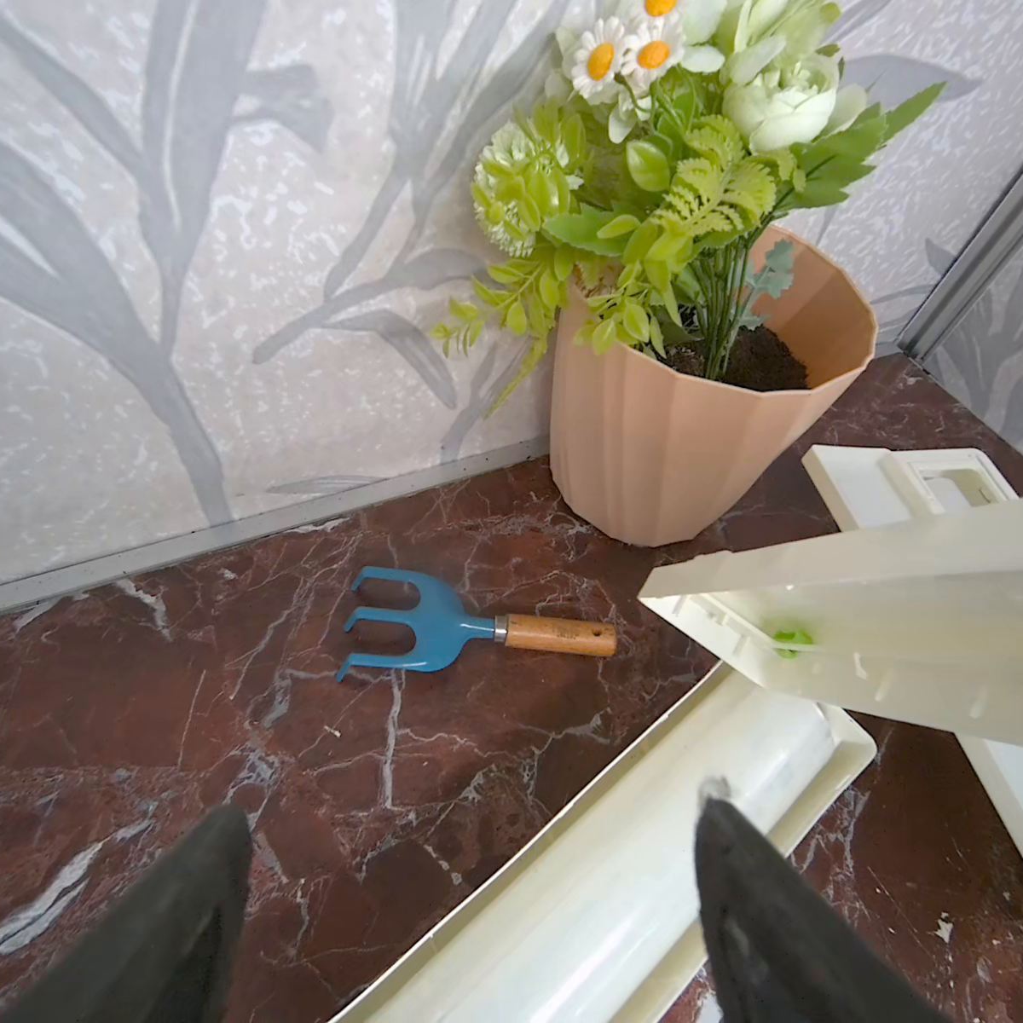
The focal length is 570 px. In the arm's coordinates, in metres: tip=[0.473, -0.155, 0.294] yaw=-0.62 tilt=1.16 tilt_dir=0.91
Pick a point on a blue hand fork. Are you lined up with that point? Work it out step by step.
Blue hand fork: pixel (445, 627)
Where the gripper would land if it went straight down: (427, 948)
Error right in the picture ≈ 0.006 m
Error up in the picture ≈ 0.173 m
Picture right, in the arm's axes = (cos(yaw), sin(yaw)) = (cos(-0.62), sin(-0.62)) = (0.814, -0.581)
Picture up, in the arm's axes = (-sin(yaw), cos(yaw)) = (0.581, 0.814)
Move = error right × picture right + error up × picture up = 0.006 × (0.814, -0.581) + 0.173 × (0.581, 0.814) = (0.105, 0.137) m
Target = tip + move = (0.473, -0.155) + (0.105, 0.137) = (0.578, -0.018) m
Length of the move = √(0.105² + 0.137²) = 0.173 m
Lined up (within 0.02 m)? 0.173 ≥ 0.02, so no
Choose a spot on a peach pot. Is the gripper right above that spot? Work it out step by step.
Peach pot: pixel (667, 442)
Where the gripper would land if it went straight down: (427, 948)
Error right in the picture ≈ 0.139 m
Error up in the picture ≈ 0.238 m
Picture right, in the arm's axes = (cos(yaw), sin(yaw)) = (cos(-0.62), sin(-0.62)) = (0.814, -0.581)
Picture up, in the arm's axes = (-sin(yaw), cos(yaw)) = (0.581, 0.814)
Move = error right × picture right + error up × picture up = 0.139 × (0.814, -0.581) + 0.238 × (0.581, 0.814) = (0.251, 0.113) m
Target = tip + move = (0.473, -0.155) + (0.251, 0.113) = (0.724, -0.042) m
Length of the move = √(0.251² + 0.113²) = 0.275 m
Lined up (within 0.02 m)? 0.275 ≥ 0.02, so no
